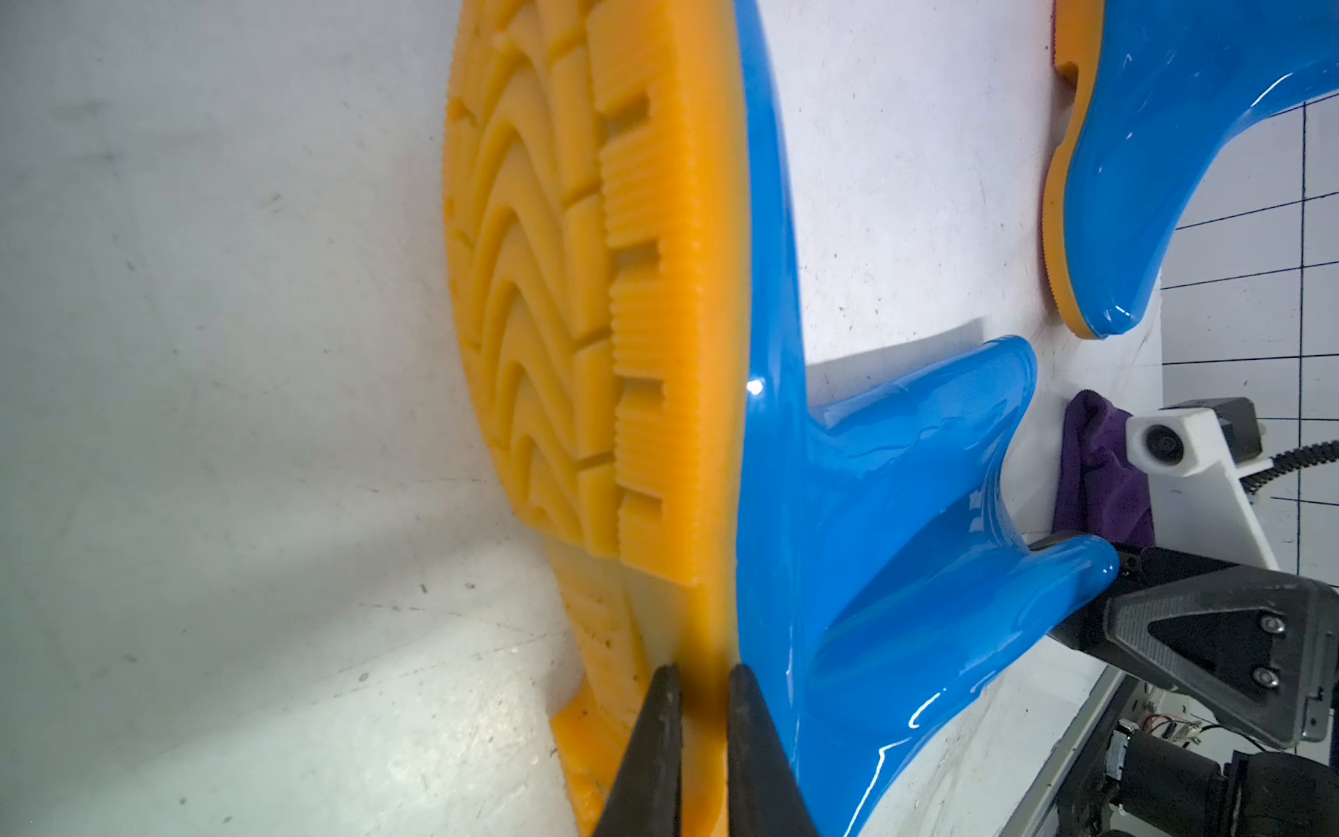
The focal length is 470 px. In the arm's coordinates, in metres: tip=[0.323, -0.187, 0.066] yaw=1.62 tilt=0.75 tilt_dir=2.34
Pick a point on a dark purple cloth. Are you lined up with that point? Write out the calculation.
Dark purple cloth: pixel (1104, 503)
Spot straight below the gripper: (685, 684)
Error right in the image ≈ 0.363 m
Error up in the image ≈ -0.006 m (measured in the arm's xy plane; from this camera angle, the point appears above the landing spot)
Image right, in the arm's axes = (cos(yaw), sin(yaw)) = (cos(1.62), sin(1.62)) = (-0.049, 0.999)
Image up, in the arm's axes = (-sin(yaw), cos(yaw)) = (-0.999, -0.049)
Move = error right × image right + error up × image up = 0.363 × (-0.049, 0.999) + (-0.006) × (-0.999, -0.049) = (-0.012, 0.363) m
Goal = tip + move = (0.323, -0.187) + (-0.012, 0.363) = (0.311, 0.176) m
Distance to move = √((-0.012)² + 0.363²) = 0.363 m
Lined up (within 0.02 m)? 0.363 ≥ 0.02, so no
